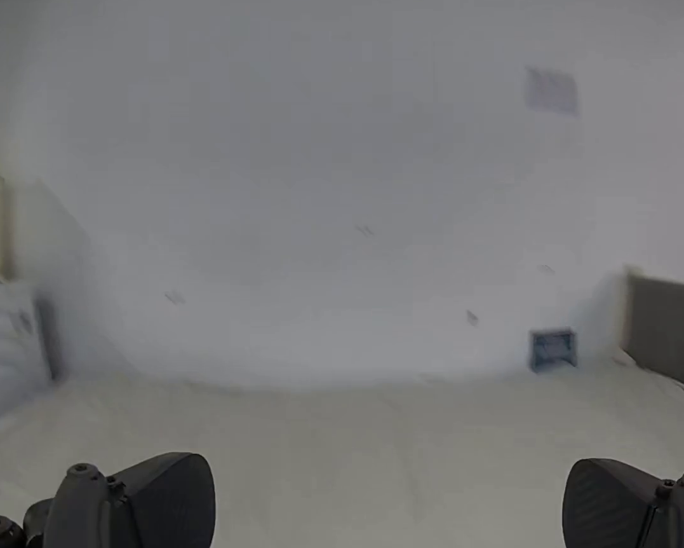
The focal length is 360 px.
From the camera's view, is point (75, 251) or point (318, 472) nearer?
point (318, 472)

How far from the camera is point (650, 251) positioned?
3.512 feet

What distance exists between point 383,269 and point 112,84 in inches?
49.18

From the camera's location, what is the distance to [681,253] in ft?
3.479

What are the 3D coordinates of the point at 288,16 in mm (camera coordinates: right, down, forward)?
(-217, -894, 1063)

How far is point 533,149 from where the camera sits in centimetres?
107.2

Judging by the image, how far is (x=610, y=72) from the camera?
1023 millimetres

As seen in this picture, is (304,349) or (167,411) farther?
(304,349)

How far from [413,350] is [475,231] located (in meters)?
0.439

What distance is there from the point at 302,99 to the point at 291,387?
36.95 inches

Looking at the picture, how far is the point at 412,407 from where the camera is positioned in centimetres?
89.2

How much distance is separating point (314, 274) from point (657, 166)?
4.669 feet

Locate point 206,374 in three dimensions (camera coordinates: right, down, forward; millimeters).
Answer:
(-476, 341, 1181)

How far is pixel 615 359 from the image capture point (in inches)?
39.95

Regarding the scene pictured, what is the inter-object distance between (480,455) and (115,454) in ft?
2.538

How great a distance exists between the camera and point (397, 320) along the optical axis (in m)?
1.136

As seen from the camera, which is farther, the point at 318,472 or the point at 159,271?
the point at 159,271

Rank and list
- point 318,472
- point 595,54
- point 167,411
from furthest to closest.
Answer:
point 595,54, point 167,411, point 318,472

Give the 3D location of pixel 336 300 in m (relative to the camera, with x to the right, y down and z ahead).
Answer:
(-0.017, 0.083, 1.140)

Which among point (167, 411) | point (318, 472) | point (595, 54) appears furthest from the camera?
point (595, 54)

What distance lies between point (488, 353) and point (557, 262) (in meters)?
0.401

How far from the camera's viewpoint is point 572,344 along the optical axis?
111.0cm

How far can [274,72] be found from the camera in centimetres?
108.8
